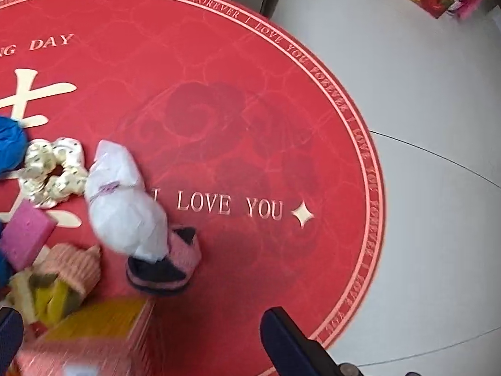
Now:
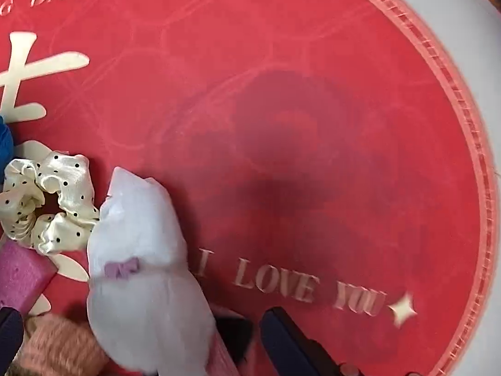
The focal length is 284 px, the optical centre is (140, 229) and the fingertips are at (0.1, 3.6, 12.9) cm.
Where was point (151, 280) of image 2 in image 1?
[127, 192]
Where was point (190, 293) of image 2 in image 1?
[149, 198]
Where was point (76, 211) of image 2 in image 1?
[75, 169]
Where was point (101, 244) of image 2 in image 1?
[95, 179]
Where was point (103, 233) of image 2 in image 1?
[96, 174]
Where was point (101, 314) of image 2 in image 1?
[99, 215]
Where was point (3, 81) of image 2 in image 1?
[12, 101]
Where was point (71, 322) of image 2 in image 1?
[72, 246]
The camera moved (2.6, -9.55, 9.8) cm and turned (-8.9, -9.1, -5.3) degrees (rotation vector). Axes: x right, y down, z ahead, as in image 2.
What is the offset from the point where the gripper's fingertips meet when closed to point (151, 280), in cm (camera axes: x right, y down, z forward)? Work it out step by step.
Same point in image 1: (127, 192)
Lens distortion: small
With the camera's turn undone = (127, 192) rotated by (8.9, 9.1, 5.3) degrees = (178, 146)
Shift in y = 146 − 280 = -134 px
Pixels from centre = 146 − 229 = -83 px
Depth = (focal length × move down − pixels from centre × move ahead) ÷ shift = (284 × (-9.55) − (-83) × 9.8) ÷ (-134) = (-2712.2 − (-813.4)) ÷ (-134) = -1898.8 ÷ (-134) = 14.2 cm
Right of the camera = (x − centre x) × depth ÷ focal length = (151 − 140) × 14.2 ÷ 284 = 0.5 cm
Down from the camera = (y − centre y) × depth ÷ focal length = (280 − 229) × 14.2 ÷ 284 = 2.5 cm
From the fingertips = (right, down, depth) − fingertips = (0.5, 2.5, 14.2) − (0.1, 3.6, 12.9) = (0.4, -1.1, 1.3) cm
Would closing now pinch that exact spot? no
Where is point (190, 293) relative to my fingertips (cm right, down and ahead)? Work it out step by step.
Same point in image 1: (149, 198)
Lens distortion: small
With the camera's turn undone = (149, 198) rotated by (8.9, 9.1, 5.3) degrees = (201, 154)
Shift in y = 154 − 293 = -139 px
Pixels from centre = 154 − 229 = -75 px
Depth = (focal length × move down − pixels from centre × move ahead) ÷ shift = (284 × (-9.55) − (-75) × 9.8) ÷ (-139) = (-2712.2 − (-735)) ÷ (-139) = -1977.2 ÷ (-139) = 14.2 cm
Right of the camera = (x − centre x) × depth ÷ focal length = (190 − 140) × 14.2 ÷ 284 = 2.5 cm
Down from the camera = (y − centre y) × depth ÷ focal length = (293 − 229) × 14.2 ÷ 284 = 3.2 cm
From the fingertips = (right, down, depth) − fingertips = (2.5, 3.2, 14.2) − (0.1, 3.6, 12.9) = (2.4, -0.4, 1.3) cm
Would closing now pinch that exact spot? maybe
